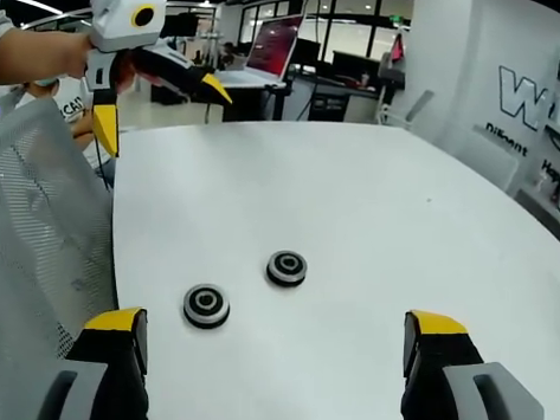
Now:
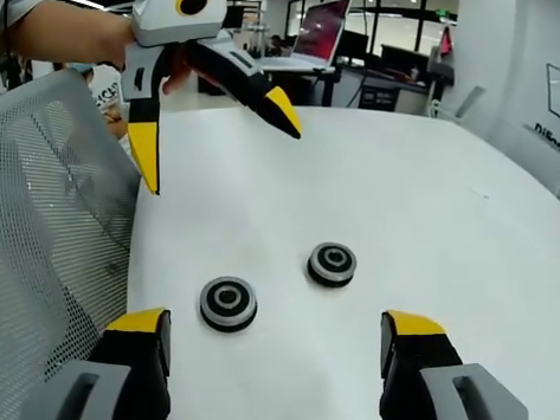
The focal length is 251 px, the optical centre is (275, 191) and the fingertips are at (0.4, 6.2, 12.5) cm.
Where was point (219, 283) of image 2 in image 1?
[198, 289]
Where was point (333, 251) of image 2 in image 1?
[287, 257]
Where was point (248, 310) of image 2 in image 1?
[222, 310]
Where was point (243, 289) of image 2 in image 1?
[217, 293]
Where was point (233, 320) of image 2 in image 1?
[211, 318]
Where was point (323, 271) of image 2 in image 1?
[280, 274]
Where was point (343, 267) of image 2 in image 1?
[296, 270]
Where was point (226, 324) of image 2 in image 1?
[206, 322]
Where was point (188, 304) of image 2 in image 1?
[171, 308]
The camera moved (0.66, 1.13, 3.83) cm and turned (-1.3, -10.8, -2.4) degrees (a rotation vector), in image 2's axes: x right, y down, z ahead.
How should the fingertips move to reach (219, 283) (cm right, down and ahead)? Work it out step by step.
Same point in image 1: (198, 289)
Lens distortion: too large to triangulate
Depth ≈ 18.1 cm
Right of the camera ≈ -4.3 cm
Down from the camera ≈ 7.1 cm
Offset = (right, down, depth) - fingertips = (-4.3, 7.1, 18.1) - (0.4, 6.2, 12.5) = (-4.7, 0.9, 5.6) cm
Would the fingertips close on that exact spot? no
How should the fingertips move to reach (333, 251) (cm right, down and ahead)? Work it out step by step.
Same point in image 1: (287, 257)
Lens distortion: small
Without the rotation = (287, 257) rotated by (1.3, 10.8, 2.4) degrees = (332, 254)
Parallax in y = 254 - 251 = 3 px, too small to triangulate
Depth ≈ 21.7 cm
Right of the camera ≈ 5.2 cm
Down from the camera ≈ 5.4 cm
Offset = (right, down, depth) - fingertips = (5.2, 5.4, 21.7) - (0.4, 6.2, 12.5) = (4.8, -0.8, 9.2) cm
Would the fingertips close on that exact spot? no
